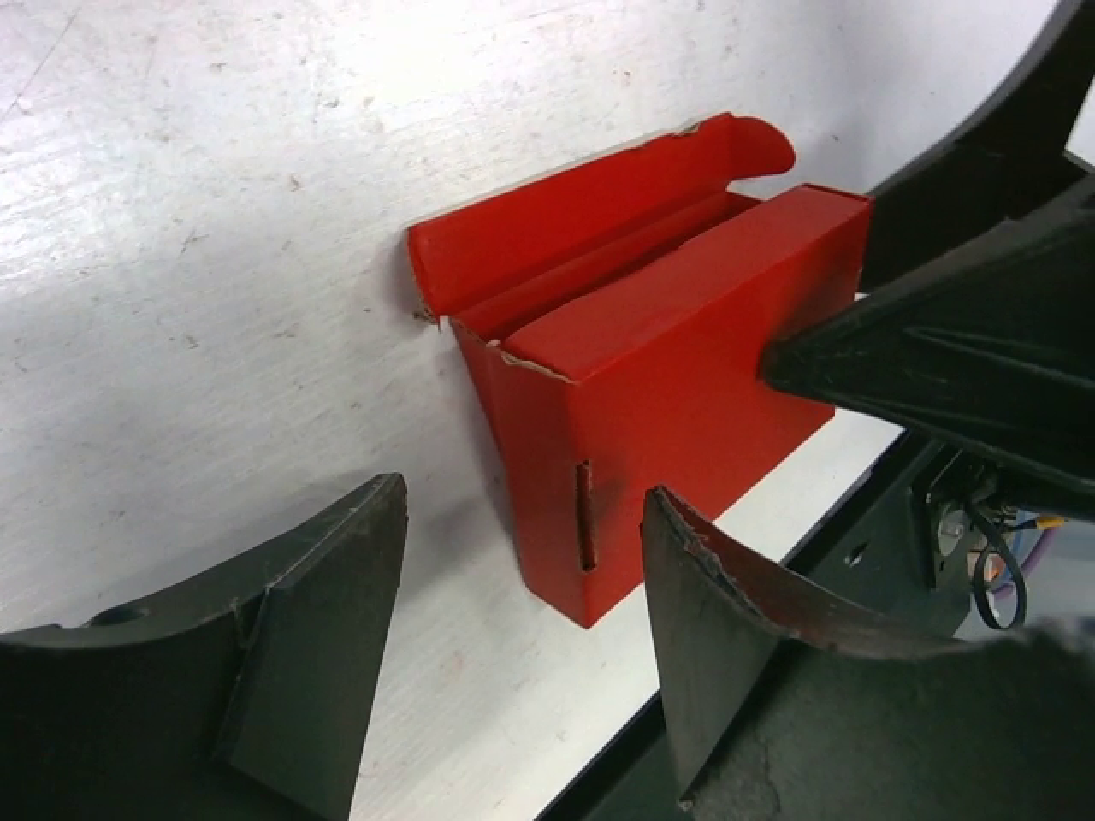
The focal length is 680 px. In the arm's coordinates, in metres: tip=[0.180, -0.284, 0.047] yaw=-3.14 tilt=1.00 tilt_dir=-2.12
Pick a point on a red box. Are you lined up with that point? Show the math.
Red box: pixel (618, 291)
Going straight down, the gripper lands at: (449, 475)
Gap right in the image ≈ 0.032 m
Gap up in the image ≈ 0.047 m
Image right, in the arm's axes = (cos(yaw), sin(yaw)) = (cos(-3.14), sin(-3.14)) = (-1.000, -0.002)
Image up, in the arm's axes = (-sin(yaw), cos(yaw)) = (0.002, -1.000)
Move = gap right * image right + gap up * image up = 0.032 * (-1.000, -0.002) + 0.047 * (0.002, -1.000) = (-0.032, -0.047) m
New position = tip + move = (0.180, -0.284) + (-0.032, -0.047) = (0.148, -0.331) m
Length of the move = sqrt((-0.032)^2 + (-0.047)^2) = 0.057 m
Lined up (within 0.02 m)? 0.057 >= 0.02, so no
